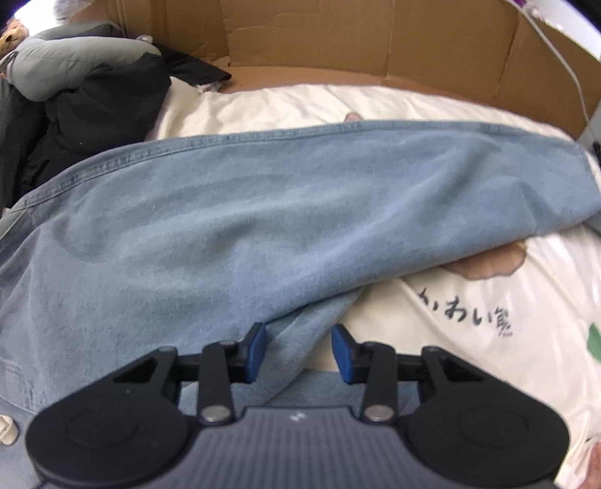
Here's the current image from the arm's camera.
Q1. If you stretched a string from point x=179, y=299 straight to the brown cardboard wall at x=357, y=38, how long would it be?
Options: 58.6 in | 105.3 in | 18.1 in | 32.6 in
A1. 18.1 in

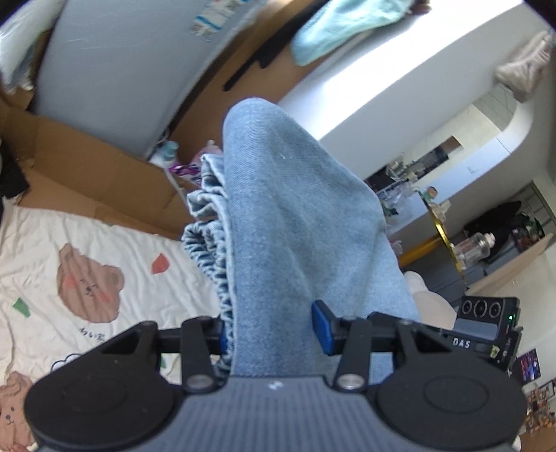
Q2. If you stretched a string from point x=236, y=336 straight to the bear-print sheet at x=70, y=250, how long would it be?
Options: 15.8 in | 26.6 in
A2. 26.6 in

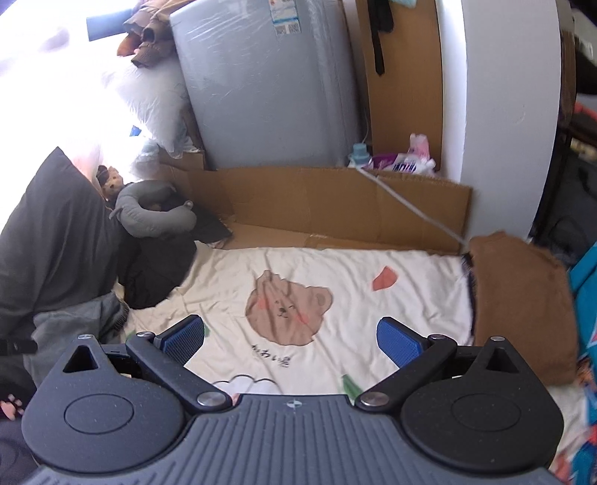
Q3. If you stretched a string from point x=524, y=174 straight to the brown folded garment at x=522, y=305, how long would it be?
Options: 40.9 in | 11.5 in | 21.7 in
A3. 11.5 in

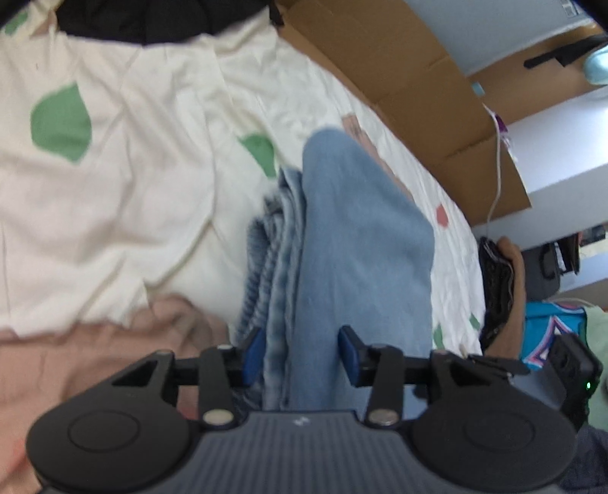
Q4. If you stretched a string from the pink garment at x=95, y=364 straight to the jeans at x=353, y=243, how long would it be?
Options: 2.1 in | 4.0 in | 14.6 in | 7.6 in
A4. 7.6 in

